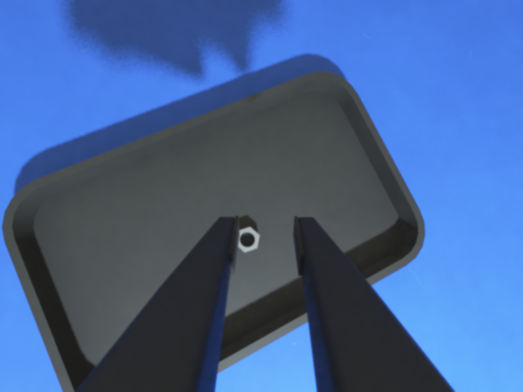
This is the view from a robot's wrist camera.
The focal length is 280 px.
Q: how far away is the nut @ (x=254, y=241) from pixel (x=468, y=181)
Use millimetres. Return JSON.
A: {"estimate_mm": 194}
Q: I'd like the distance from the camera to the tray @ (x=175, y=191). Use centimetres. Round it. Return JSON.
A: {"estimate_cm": 21}
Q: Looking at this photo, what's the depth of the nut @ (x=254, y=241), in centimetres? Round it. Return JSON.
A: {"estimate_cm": 20}
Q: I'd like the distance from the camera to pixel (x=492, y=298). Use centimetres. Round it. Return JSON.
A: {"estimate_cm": 23}
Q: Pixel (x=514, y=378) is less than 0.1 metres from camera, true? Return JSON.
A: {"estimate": false}
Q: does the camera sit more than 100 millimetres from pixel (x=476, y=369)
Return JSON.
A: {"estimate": true}
